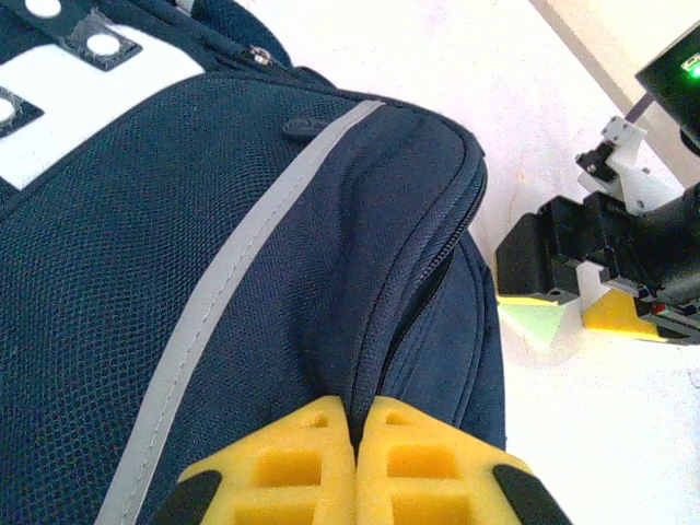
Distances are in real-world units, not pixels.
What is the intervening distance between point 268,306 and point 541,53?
0.481 meters

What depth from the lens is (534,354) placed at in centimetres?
32.6

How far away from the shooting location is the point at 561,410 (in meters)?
0.318

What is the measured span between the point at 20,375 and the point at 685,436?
452 millimetres

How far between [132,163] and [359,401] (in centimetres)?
12.6

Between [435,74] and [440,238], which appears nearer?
[440,238]

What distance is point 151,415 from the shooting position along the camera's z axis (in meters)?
0.104

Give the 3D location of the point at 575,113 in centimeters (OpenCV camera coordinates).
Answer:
(23.8, -15.5, 45.1)

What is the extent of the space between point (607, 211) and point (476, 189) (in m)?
0.184

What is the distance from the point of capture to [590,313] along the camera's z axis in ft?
1.141

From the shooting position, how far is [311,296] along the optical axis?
0.121 m

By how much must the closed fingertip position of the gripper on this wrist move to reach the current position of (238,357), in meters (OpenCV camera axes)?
(-0.031, -0.009, 0.019)

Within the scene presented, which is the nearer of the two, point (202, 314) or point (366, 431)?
point (366, 431)

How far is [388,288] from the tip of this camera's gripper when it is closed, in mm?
29

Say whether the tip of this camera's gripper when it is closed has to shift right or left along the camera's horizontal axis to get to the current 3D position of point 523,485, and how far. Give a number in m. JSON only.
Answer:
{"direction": "right", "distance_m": 0.022}

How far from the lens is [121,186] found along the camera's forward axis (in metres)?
0.151

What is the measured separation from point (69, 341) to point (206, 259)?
0.145 ft

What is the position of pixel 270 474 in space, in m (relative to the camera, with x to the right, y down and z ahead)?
(-0.013, 0.035, 0.070)

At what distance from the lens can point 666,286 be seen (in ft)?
0.774

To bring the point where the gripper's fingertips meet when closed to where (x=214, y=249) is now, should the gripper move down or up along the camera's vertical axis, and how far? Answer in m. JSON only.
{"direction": "up", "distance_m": 0.038}

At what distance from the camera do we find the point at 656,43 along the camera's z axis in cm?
47.4

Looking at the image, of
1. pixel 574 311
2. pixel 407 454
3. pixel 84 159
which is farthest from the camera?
pixel 574 311

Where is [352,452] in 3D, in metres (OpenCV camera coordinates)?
(0.000, 0.031, 0.070)

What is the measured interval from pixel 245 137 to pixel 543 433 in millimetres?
284

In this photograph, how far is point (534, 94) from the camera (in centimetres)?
43.4

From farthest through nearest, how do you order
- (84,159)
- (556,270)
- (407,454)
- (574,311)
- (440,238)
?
(574,311) > (556,270) > (84,159) > (440,238) > (407,454)

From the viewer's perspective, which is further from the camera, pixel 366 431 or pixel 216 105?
pixel 216 105
